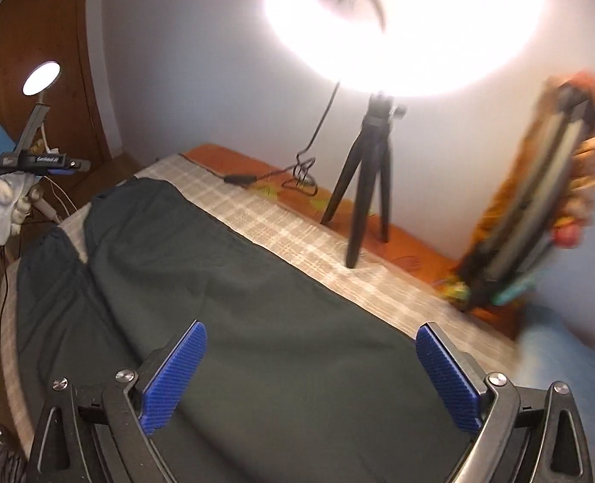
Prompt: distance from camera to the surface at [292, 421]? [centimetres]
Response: 20.7 centimetres

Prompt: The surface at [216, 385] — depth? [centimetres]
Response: 22.0 centimetres

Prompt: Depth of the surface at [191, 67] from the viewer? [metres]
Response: 0.527 metres

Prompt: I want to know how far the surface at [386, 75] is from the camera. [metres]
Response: 0.209 metres

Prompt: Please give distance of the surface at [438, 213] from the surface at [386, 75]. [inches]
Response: 8.1 inches

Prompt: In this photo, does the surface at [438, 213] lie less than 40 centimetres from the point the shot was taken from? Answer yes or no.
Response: yes

